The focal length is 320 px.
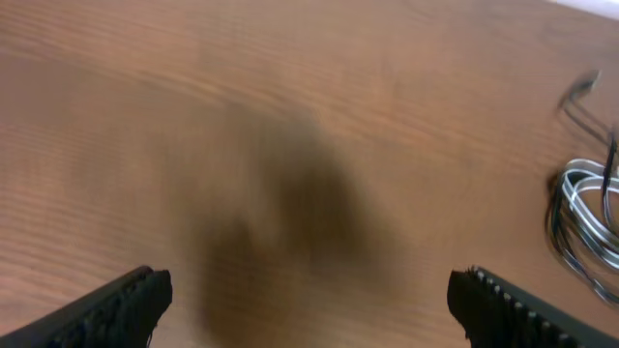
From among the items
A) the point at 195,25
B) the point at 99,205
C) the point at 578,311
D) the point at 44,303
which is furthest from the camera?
the point at 195,25

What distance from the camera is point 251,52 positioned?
31.6 centimetres

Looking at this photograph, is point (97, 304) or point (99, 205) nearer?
point (97, 304)

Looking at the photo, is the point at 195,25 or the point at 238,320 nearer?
the point at 238,320

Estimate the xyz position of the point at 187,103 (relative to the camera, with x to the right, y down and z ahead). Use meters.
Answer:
(-0.109, -0.062, 0.274)

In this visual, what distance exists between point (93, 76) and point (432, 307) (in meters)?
0.34

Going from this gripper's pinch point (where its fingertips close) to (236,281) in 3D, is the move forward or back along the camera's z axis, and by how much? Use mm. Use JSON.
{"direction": "forward", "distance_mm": 118}

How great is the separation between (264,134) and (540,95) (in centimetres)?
32.7

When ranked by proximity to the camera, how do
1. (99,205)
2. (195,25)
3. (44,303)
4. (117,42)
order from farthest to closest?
(195,25), (117,42), (99,205), (44,303)

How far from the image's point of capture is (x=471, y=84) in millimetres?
351

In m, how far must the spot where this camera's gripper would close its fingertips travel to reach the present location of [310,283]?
0.13

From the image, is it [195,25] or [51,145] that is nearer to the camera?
[51,145]

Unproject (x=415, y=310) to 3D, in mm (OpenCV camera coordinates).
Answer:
(74, 98, 225)

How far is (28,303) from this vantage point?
0.616ft

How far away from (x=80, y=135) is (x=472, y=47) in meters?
0.42

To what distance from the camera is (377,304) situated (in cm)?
22.3

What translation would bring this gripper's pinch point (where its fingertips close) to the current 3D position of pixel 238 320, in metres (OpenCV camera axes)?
(-0.047, 0.061, 0.108)

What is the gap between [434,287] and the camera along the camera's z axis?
235 millimetres

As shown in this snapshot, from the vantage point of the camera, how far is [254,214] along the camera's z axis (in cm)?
23.8

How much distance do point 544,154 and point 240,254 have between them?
31.6cm

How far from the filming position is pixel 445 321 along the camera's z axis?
22.5 cm

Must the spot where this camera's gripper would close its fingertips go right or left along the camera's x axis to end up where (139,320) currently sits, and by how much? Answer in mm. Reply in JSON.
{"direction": "left", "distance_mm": 45}

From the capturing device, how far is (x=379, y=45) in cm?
35.5

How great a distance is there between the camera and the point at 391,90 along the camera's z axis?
324 mm

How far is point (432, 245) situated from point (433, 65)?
0.21 metres

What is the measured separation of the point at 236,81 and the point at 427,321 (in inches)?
10.11

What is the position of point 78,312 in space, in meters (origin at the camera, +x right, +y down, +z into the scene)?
(-0.048, 0.028, 0.064)
